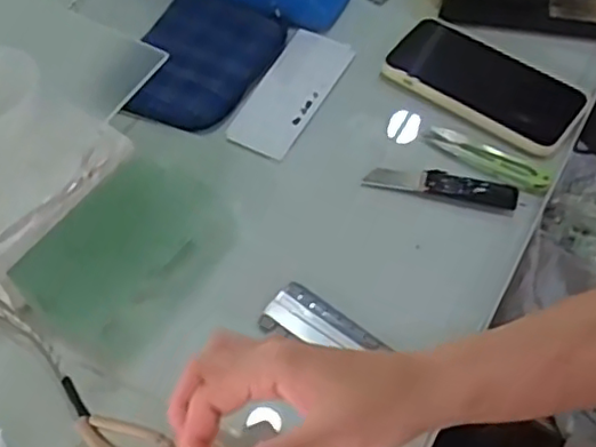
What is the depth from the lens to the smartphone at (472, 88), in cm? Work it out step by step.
Opposite edges: (396, 44), (569, 131)
Physical size across the line of sight ≈ 16.2 cm
Apparent size = √((569 − 396)² + (131 − 44)²) = 194 px
Focal length ≈ 700 px
Distance from the camera = focal length × physical size ÷ apparent size = 700 × 16.2 ÷ 194 = 58.5 cm
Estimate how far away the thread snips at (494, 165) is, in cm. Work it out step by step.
Opposite edges: (426, 132), (550, 186)
Physical size across the line of sight ≈ 10.8 cm
Apparent size = √((550 − 426)² + (186 − 132)²) = 135 px
Distance from the camera = focal length × physical size ÷ apparent size = 700 × 10.8 ÷ 135 = 56.0 cm
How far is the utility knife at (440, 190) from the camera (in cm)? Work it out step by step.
Opposite edges: (369, 172), (517, 199)
Physical size across the line of sight ≈ 11.9 cm
Apparent size = √((517 − 369)² + (199 − 172)²) = 150 px
Distance from the camera = focal length × physical size ÷ apparent size = 700 × 11.9 ÷ 150 = 55.5 cm
